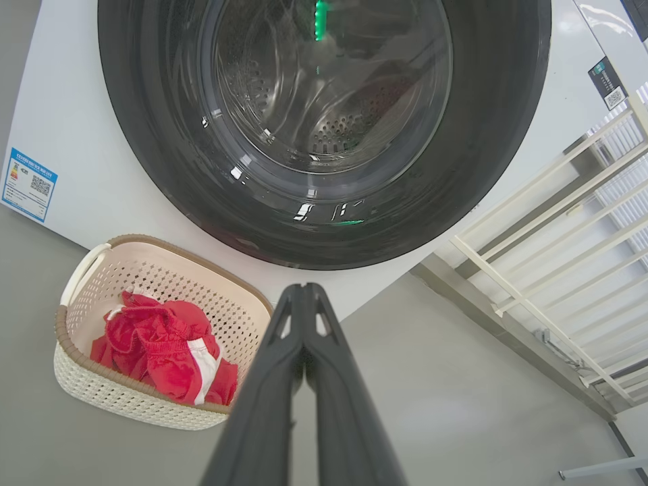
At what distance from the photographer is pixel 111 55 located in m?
0.363

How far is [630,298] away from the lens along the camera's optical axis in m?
1.939

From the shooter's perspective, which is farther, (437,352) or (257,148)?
(437,352)

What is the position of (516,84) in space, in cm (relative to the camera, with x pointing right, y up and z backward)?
(21.0, 17.3, -36.8)

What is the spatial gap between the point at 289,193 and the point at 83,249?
39.5cm

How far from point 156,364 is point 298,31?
0.438 meters

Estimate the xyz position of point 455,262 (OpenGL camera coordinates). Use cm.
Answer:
(78.1, -12.3, -197.1)

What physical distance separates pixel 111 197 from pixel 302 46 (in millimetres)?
356

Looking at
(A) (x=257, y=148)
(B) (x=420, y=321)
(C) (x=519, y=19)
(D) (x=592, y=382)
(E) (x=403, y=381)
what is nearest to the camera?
(C) (x=519, y=19)

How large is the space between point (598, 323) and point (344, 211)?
236.5cm

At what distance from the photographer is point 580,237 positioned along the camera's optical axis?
5.704 feet

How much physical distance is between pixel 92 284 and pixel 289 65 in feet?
1.324

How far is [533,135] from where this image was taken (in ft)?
1.467

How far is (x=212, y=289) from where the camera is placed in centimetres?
58.5

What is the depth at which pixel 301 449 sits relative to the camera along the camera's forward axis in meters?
0.557

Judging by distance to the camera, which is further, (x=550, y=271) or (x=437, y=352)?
(x=550, y=271)

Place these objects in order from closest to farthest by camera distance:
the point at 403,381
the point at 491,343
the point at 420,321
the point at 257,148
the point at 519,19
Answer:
the point at 519,19
the point at 257,148
the point at 403,381
the point at 420,321
the point at 491,343

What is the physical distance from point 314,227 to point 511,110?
11.05 inches

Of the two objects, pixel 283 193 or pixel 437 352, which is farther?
pixel 437 352

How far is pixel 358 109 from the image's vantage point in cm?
45.8

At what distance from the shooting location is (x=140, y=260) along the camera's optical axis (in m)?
0.527

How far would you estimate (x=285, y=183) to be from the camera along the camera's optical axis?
507 millimetres

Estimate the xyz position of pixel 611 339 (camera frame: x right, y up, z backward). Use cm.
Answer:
(188.5, -63.0, -211.4)
